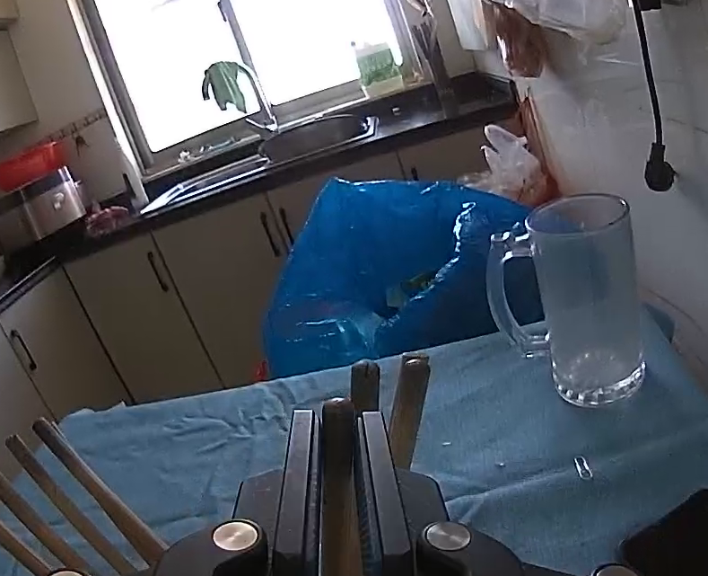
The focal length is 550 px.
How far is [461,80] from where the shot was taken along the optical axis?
5.717 ft

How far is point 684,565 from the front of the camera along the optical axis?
24.3 centimetres

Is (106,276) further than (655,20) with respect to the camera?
Yes

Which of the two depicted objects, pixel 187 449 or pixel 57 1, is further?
pixel 57 1

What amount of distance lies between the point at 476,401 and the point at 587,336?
11.8 centimetres

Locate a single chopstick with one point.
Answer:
[339,544]

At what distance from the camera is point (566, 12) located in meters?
0.514

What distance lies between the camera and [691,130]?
47.6 centimetres

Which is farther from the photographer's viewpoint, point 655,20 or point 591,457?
point 655,20

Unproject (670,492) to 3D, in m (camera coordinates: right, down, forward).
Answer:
(0.208, 0.133, 0.299)

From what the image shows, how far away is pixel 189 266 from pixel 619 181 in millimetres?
1203

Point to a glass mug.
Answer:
[590,301]

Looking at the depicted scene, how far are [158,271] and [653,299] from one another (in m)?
1.333

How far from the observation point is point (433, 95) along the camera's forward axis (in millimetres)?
1808

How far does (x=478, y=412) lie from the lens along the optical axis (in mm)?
447

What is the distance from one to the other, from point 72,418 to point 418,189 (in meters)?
0.580

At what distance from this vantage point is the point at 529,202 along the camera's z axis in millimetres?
1171

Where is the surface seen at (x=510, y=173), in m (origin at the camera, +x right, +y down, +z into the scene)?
(0.337, -0.244, 1.138)

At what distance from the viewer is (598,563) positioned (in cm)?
27.7
